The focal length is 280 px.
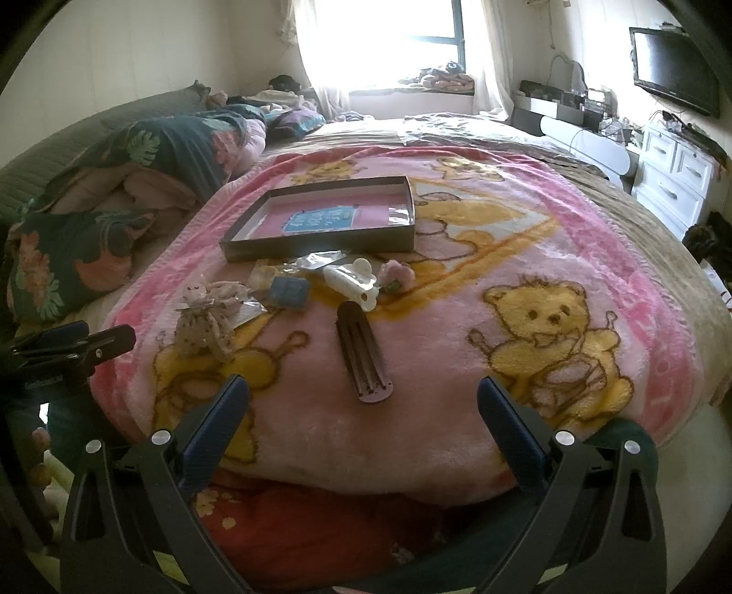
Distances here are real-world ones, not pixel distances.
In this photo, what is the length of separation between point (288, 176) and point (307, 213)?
1.012 ft

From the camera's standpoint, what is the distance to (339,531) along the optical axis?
20.8 cm

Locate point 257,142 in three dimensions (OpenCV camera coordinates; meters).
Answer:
(-0.413, -0.615, 0.916)

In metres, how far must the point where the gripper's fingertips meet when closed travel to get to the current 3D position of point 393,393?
0.110

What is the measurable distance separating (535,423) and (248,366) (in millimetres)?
252

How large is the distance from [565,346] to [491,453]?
0.443 ft

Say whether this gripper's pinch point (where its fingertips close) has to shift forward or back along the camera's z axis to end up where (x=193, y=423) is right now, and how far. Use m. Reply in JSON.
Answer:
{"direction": "back", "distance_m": 0.055}

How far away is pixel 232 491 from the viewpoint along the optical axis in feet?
0.794

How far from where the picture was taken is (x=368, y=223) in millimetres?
445

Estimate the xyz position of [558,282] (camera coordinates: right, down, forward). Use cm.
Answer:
(25.5, -2.4, 30.3)

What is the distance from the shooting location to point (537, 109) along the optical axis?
5.570 ft

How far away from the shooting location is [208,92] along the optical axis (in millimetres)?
1507

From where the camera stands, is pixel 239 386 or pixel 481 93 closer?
pixel 239 386

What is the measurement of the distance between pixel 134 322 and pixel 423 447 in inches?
17.18

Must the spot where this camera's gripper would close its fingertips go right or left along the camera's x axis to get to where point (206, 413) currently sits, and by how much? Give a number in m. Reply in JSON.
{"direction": "left", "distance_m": 0.055}

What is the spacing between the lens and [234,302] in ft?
0.953

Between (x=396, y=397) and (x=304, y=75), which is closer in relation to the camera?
(x=396, y=397)

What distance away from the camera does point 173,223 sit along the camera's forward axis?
63.8cm

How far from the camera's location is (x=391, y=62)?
2.207 meters

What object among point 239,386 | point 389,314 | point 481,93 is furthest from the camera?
point 481,93

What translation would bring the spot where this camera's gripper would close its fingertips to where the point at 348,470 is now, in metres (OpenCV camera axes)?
(-0.014, 0.111, 0.082)

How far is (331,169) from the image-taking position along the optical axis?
720 millimetres

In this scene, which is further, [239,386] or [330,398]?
[330,398]

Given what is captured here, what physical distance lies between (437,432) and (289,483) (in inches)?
6.27

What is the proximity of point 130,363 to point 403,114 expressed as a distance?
9.970 ft

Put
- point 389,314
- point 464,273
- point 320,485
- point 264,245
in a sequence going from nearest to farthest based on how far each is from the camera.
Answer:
point 320,485, point 389,314, point 464,273, point 264,245

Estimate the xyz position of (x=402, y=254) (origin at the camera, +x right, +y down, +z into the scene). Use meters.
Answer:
(0.055, -0.064, 0.382)
